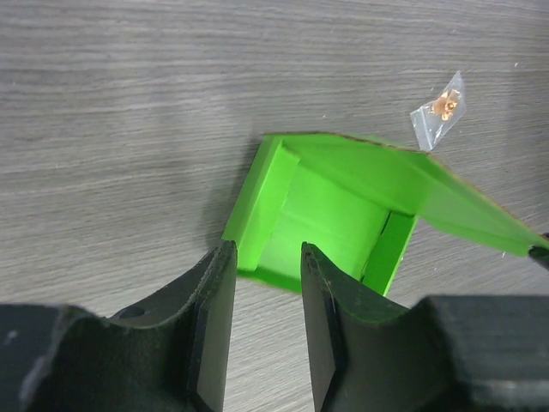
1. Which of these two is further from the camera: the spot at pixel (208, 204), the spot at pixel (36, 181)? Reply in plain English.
the spot at pixel (208, 204)
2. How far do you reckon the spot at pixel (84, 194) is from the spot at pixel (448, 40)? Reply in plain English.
About 0.283 m, straight-line.
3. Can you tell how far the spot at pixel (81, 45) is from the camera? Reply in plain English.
The camera is 0.159 m from the spot at pixel (81, 45).
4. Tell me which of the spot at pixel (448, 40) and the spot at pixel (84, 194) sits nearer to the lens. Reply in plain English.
Closer: the spot at pixel (84, 194)
